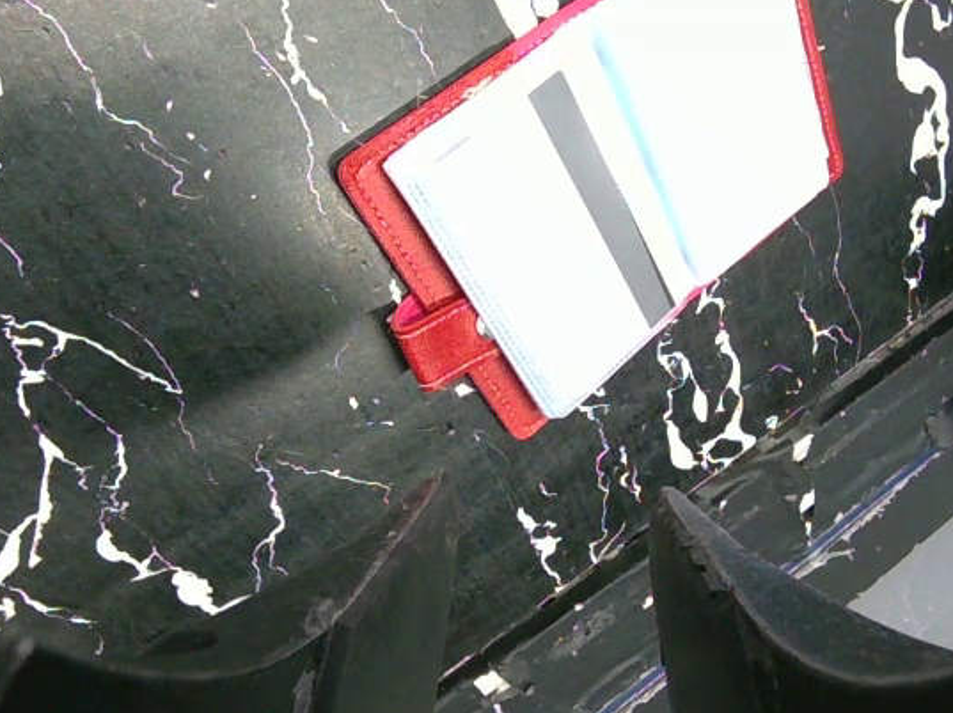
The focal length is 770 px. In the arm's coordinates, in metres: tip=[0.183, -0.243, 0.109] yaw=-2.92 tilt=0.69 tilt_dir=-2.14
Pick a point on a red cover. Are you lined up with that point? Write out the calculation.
Red cover: at (433, 321)
Where the gripper would land if lowered vertically: (388, 350)
Offset right in the picture ≈ 0.010 m
Offset up in the picture ≈ 0.010 m
Picture right, in the arm's axes = (cos(yaw), sin(yaw)) = (cos(-2.92), sin(-2.92)) = (-0.976, -0.220)
Picture up, in the arm's axes = (-sin(yaw), cos(yaw)) = (0.220, -0.976)
Move = offset right × picture right + offset up × picture up = 0.010 × (-0.976, -0.220) + 0.010 × (0.220, -0.976) = (-0.008, -0.012) m
New position = tip + move = (0.183, -0.243) + (-0.008, -0.012) = (0.175, -0.255) m
Length of the move = √((-0.008)² + (-0.012)²) = 0.014 m
Lined up (within 0.02 m)? 0.014 < 0.02, so yes
